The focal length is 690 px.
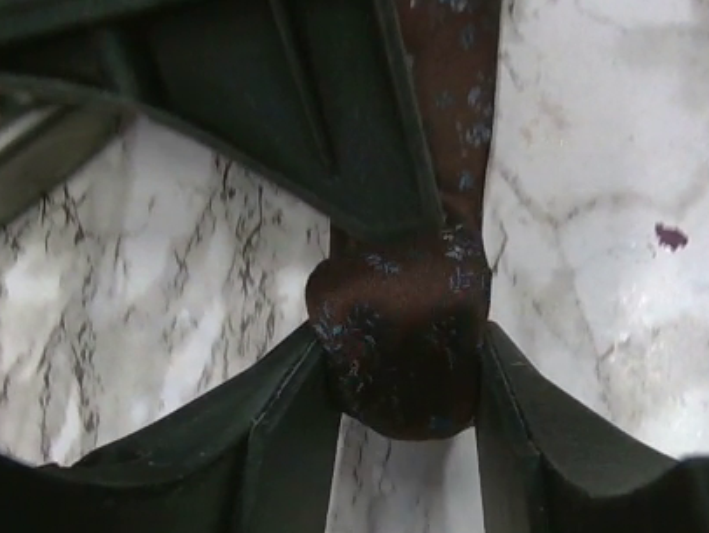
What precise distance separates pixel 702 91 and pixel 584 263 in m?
0.07

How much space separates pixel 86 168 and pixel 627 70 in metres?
0.17

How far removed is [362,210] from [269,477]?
94mm

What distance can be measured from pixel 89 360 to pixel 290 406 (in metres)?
0.11

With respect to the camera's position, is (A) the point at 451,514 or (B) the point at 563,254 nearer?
(A) the point at 451,514

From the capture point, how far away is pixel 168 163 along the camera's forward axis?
21.3 centimetres

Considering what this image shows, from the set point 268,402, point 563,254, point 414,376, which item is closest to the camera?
point 268,402

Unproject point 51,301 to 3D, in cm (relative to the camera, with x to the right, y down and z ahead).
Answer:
(-8.4, 1.0, 20.1)

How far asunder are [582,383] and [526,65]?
103 mm

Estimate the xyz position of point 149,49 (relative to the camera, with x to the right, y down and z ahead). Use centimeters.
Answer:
(-4.5, -4.8, 15.7)

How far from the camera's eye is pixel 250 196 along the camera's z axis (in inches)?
8.14

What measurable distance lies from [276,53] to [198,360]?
0.277 feet

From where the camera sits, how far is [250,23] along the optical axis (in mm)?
154

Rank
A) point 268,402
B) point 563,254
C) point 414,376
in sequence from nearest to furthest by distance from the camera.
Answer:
point 268,402 → point 414,376 → point 563,254

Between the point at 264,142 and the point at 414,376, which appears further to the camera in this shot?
the point at 264,142

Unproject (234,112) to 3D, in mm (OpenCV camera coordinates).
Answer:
(-28, -36, 164)

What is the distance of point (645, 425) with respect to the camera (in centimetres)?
17.2

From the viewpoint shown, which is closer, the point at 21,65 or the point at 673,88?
the point at 21,65

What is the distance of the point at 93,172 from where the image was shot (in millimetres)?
214

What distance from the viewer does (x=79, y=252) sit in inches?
8.09

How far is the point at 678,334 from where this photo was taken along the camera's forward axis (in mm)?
179

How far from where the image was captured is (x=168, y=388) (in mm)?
188

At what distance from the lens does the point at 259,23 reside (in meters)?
0.15
